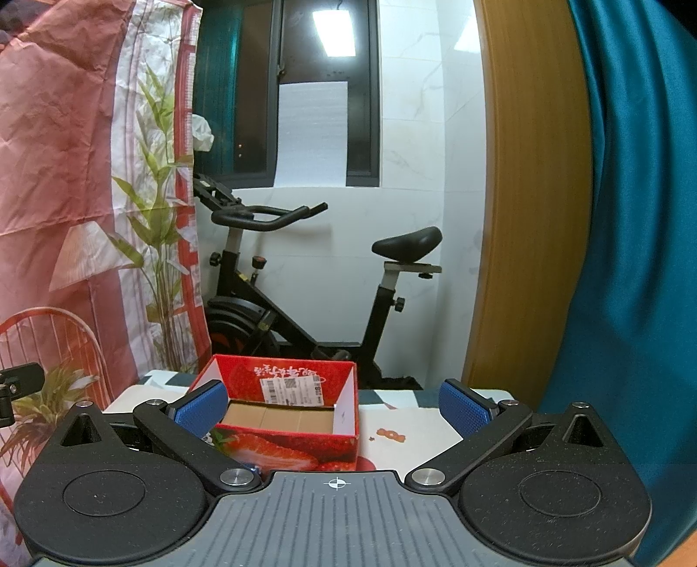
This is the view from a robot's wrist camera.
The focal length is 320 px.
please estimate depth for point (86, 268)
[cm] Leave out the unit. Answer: 55.3
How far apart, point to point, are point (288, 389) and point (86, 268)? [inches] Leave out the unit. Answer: 20.7
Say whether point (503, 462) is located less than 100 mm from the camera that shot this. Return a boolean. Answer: True
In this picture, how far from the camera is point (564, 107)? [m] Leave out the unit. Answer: 0.569
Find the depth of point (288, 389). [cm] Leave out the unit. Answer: 67.9
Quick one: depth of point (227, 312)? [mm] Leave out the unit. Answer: 1202
